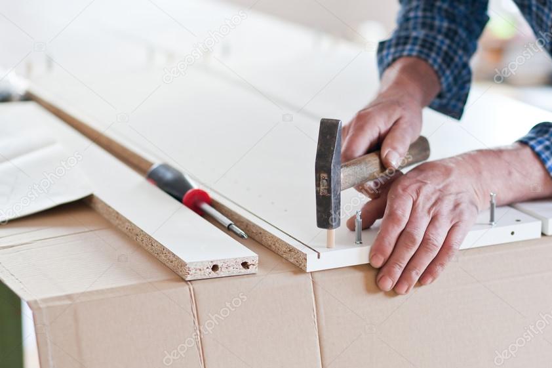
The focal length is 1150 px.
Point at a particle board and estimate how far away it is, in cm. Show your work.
Location: (264, 156)
Edge pixels: (35, 92), (537, 229)
Size in pixels = sqrt((537 - 35)**2 + (229 - 92)**2) = 520 px
True size ~ 80.1 cm
Distance = focal length * true size / size in pixels = 1150 * 80.1 / 520 = 177.1 cm
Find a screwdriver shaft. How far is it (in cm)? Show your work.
Location: (223, 220)
Edge pixels: (200, 203), (246, 237)
Size in pixels = sqrt((246 - 200)**2 + (237 - 203)**2) = 57 px
True size ~ 7.4 cm
Distance = focal length * true size / size in pixels = 1150 * 7.4 / 57 = 149.3 cm
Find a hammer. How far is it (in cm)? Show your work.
Location: (348, 173)
Edge pixels: (317, 196), (423, 137)
Size in pixels = sqrt((423 - 317)**2 + (196 - 137)**2) = 121 px
True size ~ 14.4 cm
Distance = focal length * true size / size in pixels = 1150 * 14.4 / 121 = 136.9 cm
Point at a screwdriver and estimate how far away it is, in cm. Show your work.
Location: (188, 194)
Edge pixels: (151, 167), (246, 237)
Size in pixels = sqrt((246 - 151)**2 + (237 - 167)**2) = 118 px
True size ~ 15.9 cm
Distance = focal length * true size / size in pixels = 1150 * 15.9 / 118 = 155.0 cm
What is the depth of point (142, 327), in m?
1.291
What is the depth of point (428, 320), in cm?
140.8
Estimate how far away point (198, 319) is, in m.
1.314
